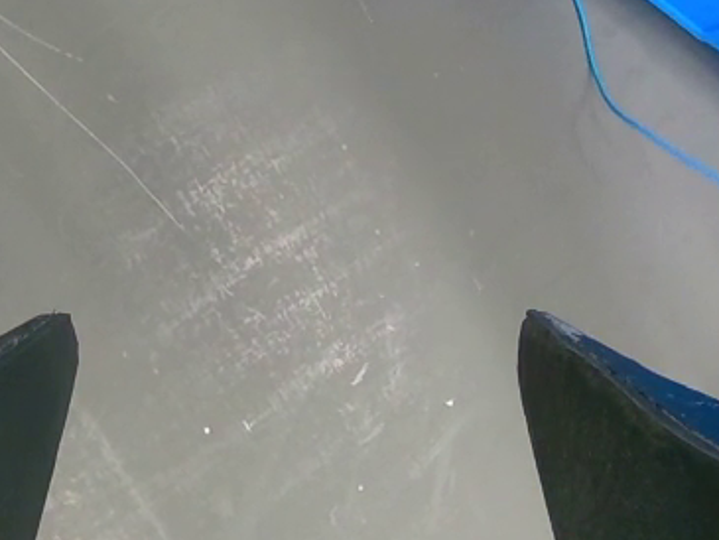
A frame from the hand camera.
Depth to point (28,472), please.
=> 12.2 centimeters
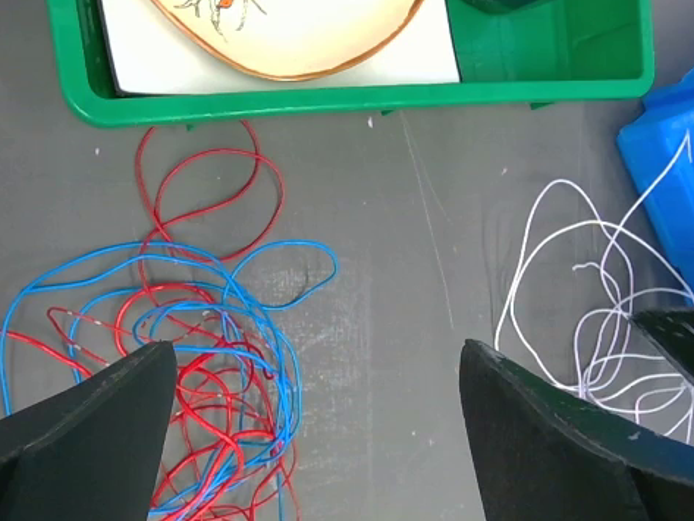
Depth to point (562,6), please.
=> 44.0 centimeters
